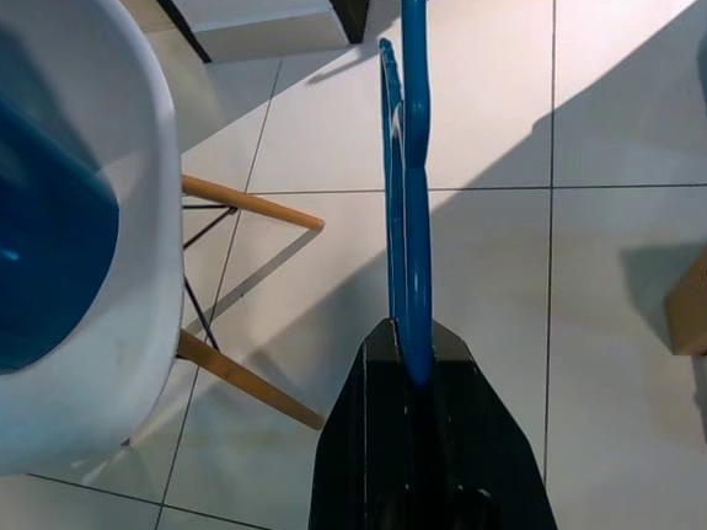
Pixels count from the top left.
Q1. Which of the two, the point at (80,365) or the point at (660,344), is further from the camera?
A1. the point at (660,344)

Q2. camera to the point at (148,299) distance pls
A2. around 17.4 inches

Q3. Need the closer of the point at (414,17) and the point at (608,162) to the camera.
A3. the point at (414,17)

Q4. Tell me how far into the scene the point at (639,94) sits, measured from the camera.
A4. around 32.9 inches

Q5. how far away is the point at (670,343) from the camera in this shot
A5. around 26.3 inches

Q6. Estimate the distance that separates the point at (660,344) and the point at (670,343).
A6. around 0.5 inches

